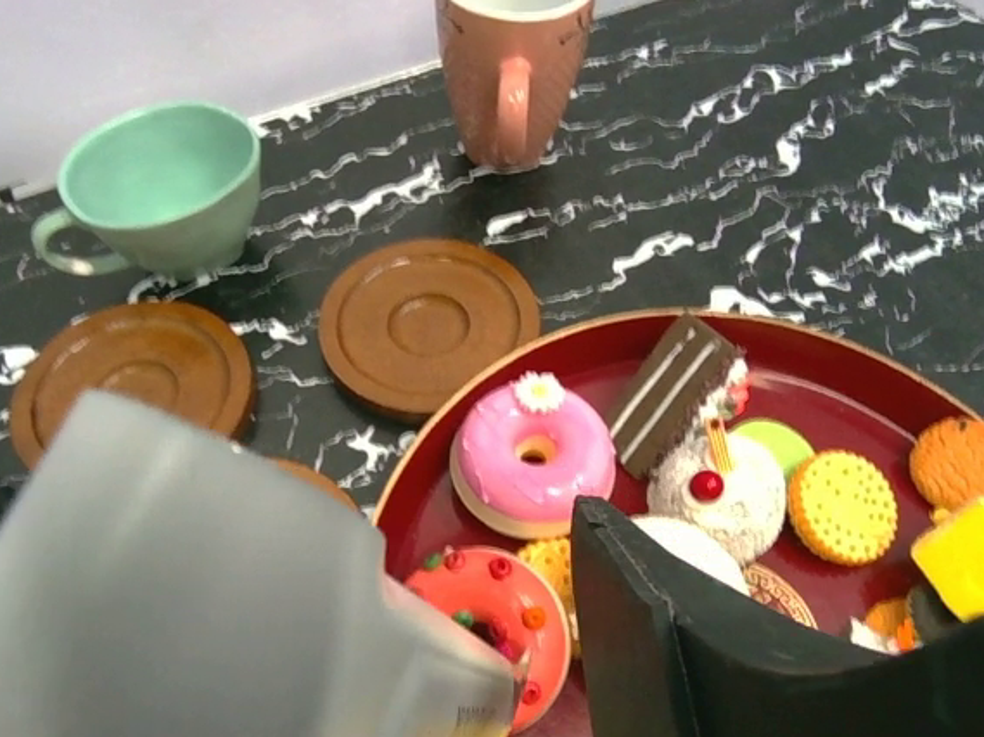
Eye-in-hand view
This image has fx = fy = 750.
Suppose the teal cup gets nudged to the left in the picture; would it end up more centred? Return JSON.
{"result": "no"}

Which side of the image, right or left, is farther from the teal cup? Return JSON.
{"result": "right"}

